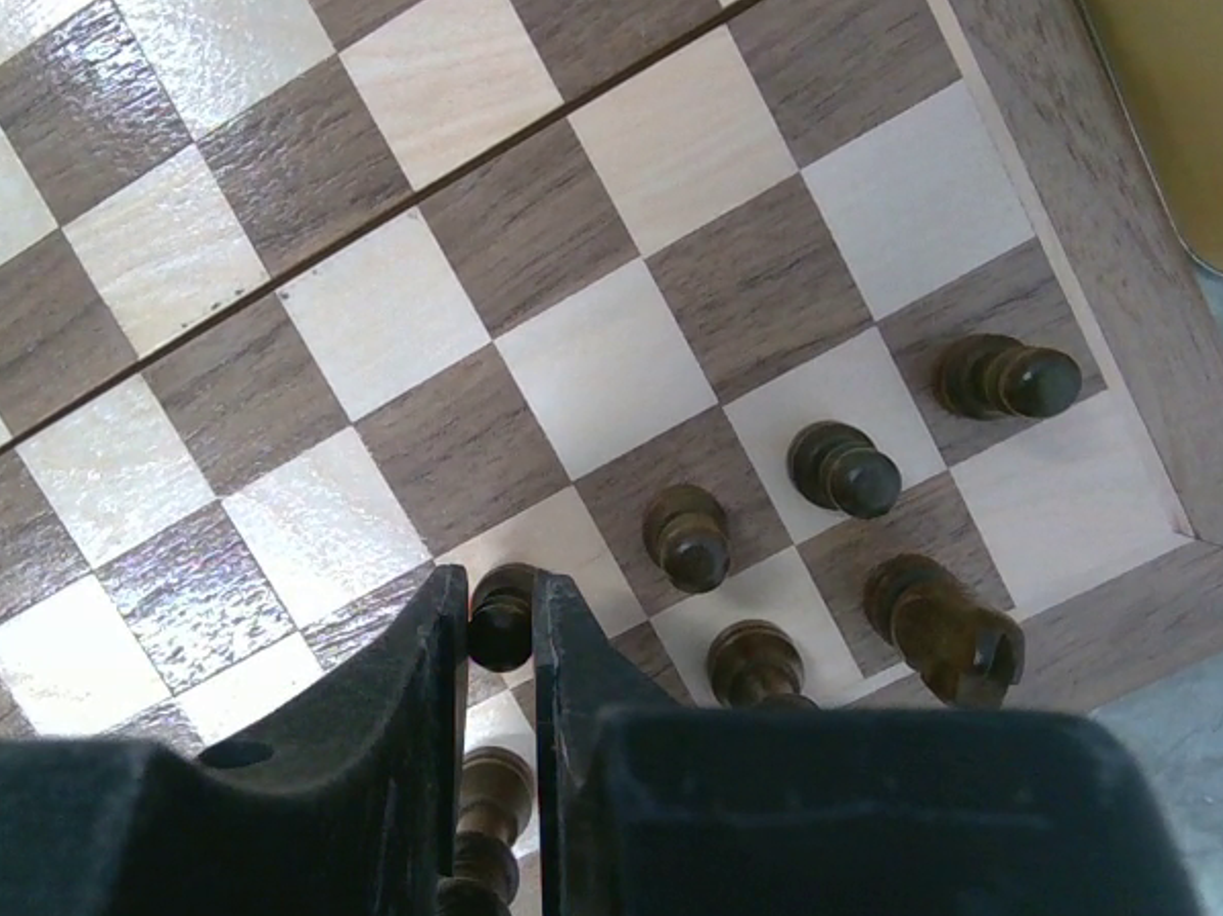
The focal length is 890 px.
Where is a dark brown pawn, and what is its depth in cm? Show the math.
Position in the image: (1005, 377)
Endpoints: (1008, 338), (1008, 416)
Size in the image = 416 − 338 = 78 px
Physical size ≈ 1.3 cm
Distance = focal length × physical size ÷ size in the image = 890 × 1.3 ÷ 78 = 14.8 cm
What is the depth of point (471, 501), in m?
0.168
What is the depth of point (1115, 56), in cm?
16.3
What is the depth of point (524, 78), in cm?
15.4
